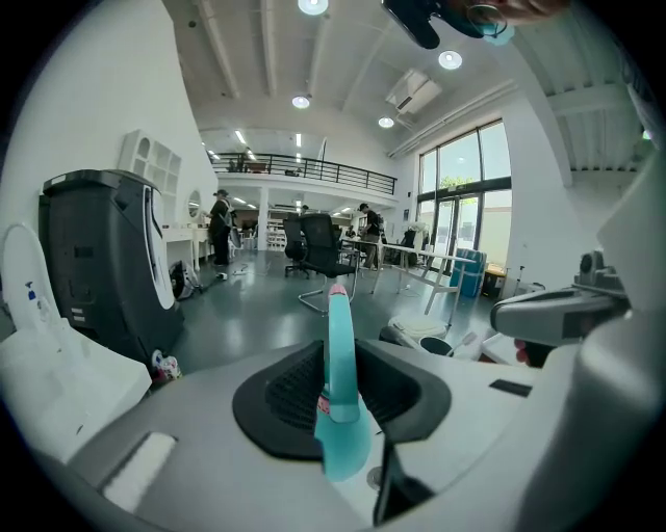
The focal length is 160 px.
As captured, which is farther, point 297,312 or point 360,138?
point 360,138

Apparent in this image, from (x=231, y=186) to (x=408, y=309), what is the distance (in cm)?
604.1

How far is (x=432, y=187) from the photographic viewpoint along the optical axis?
4.509 metres

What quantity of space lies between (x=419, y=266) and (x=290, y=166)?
18.886 feet

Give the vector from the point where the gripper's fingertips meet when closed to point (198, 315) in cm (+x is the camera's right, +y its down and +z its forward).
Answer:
(-120.1, 39.3, 97.4)

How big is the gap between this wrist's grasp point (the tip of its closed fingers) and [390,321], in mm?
744

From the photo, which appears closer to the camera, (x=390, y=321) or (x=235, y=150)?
(x=390, y=321)

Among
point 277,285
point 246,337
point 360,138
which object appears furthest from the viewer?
point 360,138

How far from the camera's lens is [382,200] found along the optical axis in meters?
5.705

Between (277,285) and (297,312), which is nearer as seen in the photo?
(297,312)

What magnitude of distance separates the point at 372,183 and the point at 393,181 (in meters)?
1.052

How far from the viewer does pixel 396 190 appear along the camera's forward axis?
5.811 m

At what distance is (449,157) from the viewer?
146.92 inches

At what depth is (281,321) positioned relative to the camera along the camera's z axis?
1.280 m

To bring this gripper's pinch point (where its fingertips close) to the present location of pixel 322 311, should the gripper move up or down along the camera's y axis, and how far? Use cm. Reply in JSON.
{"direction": "down", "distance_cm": 42.0}

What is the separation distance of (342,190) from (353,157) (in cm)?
153.3

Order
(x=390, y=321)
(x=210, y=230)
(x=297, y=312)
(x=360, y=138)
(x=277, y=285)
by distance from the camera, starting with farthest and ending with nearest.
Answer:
(x=360, y=138) → (x=210, y=230) → (x=277, y=285) → (x=297, y=312) → (x=390, y=321)

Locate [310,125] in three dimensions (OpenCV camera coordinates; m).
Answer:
(-0.875, -5.051, 4.542)

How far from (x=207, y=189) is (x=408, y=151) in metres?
6.528

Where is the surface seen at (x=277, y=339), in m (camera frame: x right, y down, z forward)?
(-0.422, 0.550, 1.052)

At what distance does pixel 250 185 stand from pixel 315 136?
10.366ft

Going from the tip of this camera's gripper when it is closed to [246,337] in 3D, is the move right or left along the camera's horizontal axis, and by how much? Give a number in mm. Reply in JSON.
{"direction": "left", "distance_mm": 654}

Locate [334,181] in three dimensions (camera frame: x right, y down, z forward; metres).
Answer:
(-0.011, -3.102, 5.436)

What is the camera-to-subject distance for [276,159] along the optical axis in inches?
198.36

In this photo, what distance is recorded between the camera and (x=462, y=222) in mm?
3645

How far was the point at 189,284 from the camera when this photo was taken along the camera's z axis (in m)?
1.295

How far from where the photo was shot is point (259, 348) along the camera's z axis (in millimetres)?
920
